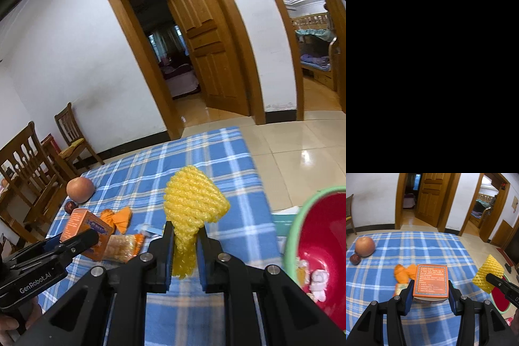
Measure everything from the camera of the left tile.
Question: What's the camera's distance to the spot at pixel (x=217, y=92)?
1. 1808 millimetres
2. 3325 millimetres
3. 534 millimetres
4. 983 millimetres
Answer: 1.

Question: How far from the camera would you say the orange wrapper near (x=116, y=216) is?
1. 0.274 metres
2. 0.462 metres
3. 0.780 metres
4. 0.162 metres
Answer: 1.

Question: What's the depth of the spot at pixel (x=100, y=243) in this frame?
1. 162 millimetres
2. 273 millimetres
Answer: 1.

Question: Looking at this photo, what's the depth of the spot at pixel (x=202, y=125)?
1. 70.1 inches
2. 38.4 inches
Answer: 1.

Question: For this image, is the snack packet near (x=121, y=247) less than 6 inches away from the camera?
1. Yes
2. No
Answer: 2.

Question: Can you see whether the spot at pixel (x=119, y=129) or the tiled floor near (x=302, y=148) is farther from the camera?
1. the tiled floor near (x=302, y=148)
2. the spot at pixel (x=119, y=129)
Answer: 2.

